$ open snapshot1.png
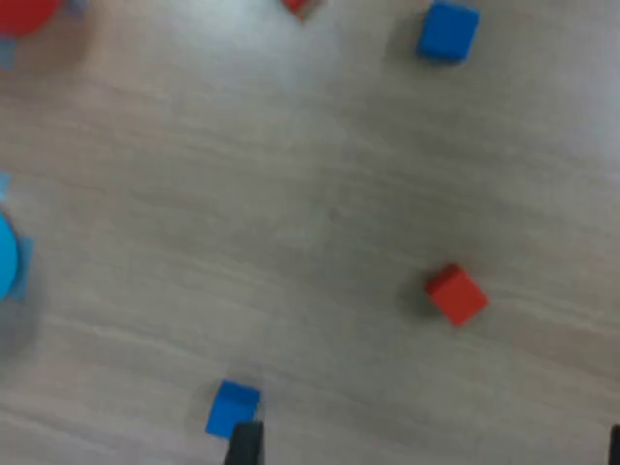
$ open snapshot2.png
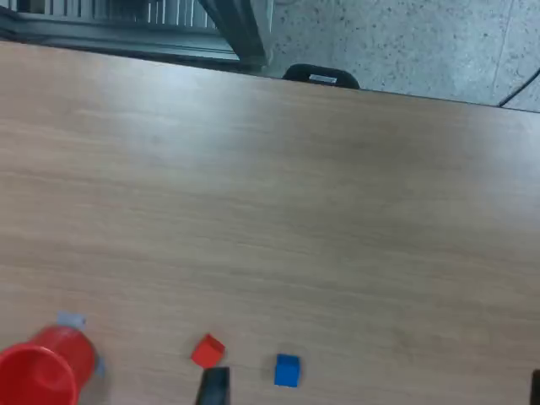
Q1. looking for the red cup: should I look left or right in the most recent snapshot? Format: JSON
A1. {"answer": "left"}

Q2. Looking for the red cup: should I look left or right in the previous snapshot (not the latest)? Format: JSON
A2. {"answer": "left"}

